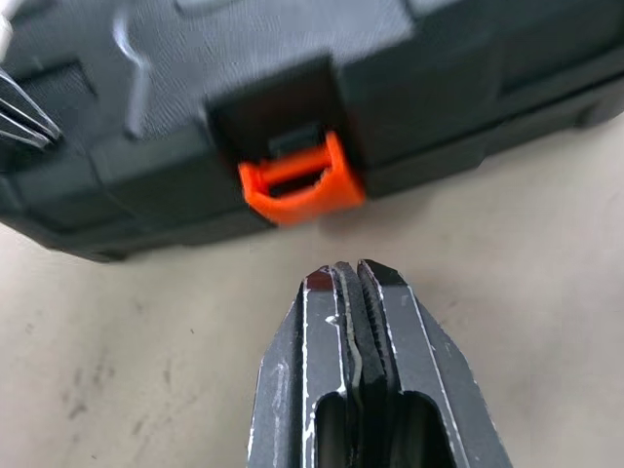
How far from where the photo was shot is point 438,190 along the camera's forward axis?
12.3 cm

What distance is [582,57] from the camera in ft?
0.294

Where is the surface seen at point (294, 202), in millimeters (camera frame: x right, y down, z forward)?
(-4, -9, 102)

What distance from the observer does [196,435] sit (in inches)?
4.99

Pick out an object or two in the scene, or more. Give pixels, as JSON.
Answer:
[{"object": "latch", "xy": [303, 186]}]

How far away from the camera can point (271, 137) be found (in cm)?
10.5

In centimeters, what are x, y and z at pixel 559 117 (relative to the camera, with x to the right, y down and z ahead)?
(7.1, -3.4, 10.8)

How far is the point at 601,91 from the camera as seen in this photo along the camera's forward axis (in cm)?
9.8

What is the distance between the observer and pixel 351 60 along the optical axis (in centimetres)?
8.7

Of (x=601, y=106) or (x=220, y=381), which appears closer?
(x=601, y=106)

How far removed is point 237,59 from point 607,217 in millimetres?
111

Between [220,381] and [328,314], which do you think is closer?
[328,314]

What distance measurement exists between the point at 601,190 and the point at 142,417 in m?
0.166

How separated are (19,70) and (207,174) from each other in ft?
0.281

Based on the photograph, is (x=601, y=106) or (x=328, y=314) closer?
(x=328, y=314)

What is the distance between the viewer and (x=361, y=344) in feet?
0.219

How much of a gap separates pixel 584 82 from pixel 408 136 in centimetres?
4.6

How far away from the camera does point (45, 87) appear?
12.8 cm
